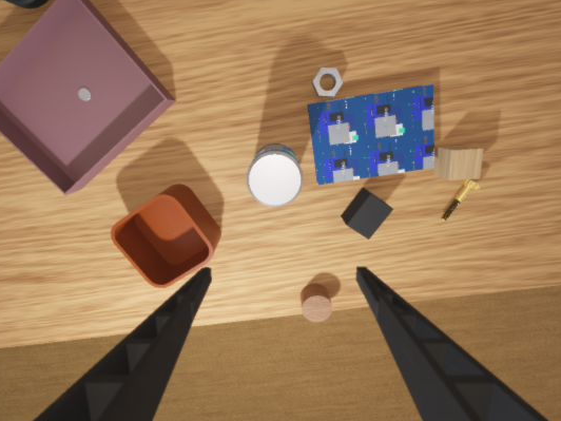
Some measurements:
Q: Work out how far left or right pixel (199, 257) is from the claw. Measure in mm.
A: 134 left
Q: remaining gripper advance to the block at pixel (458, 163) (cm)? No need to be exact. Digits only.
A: 31
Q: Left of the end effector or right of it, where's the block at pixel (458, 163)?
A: right
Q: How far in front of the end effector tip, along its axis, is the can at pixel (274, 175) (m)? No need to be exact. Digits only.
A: 0.25
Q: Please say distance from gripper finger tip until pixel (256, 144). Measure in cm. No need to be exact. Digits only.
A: 36
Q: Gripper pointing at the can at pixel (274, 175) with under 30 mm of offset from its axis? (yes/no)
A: Yes
